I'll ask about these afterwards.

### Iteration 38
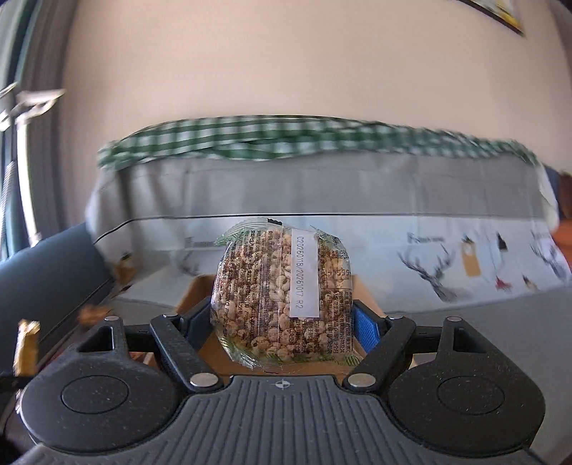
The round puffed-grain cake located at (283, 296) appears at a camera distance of 12.1cm.
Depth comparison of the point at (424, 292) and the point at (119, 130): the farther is the point at (119, 130).
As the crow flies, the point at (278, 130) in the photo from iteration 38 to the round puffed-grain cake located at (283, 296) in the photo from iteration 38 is 65.2cm.

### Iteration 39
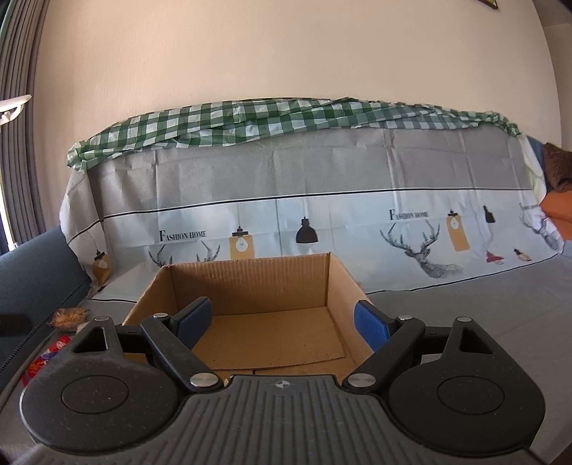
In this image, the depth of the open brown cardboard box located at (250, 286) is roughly 43.5cm.
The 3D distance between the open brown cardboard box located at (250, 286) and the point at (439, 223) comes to 57.4cm.
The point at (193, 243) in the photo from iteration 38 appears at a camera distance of 69.7cm.
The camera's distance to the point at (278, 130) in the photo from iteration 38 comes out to 68.7cm.
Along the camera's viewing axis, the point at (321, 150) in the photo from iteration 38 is 68.4cm out.
